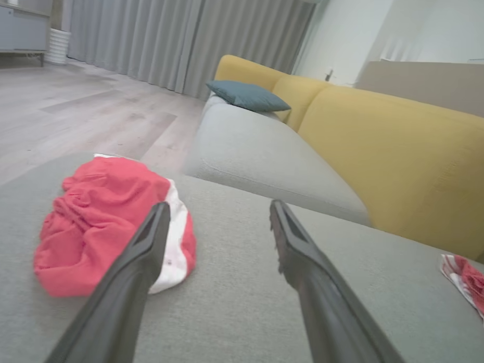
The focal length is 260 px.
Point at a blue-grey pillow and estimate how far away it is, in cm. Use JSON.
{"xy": [244, 95], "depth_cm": 169.2}
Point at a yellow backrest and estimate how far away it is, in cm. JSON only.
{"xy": [441, 171], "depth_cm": 63.0}
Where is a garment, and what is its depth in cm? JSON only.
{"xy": [112, 188], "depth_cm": 29.3}
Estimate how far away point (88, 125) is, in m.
1.549
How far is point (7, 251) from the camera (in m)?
0.239
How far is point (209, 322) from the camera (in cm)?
23.3
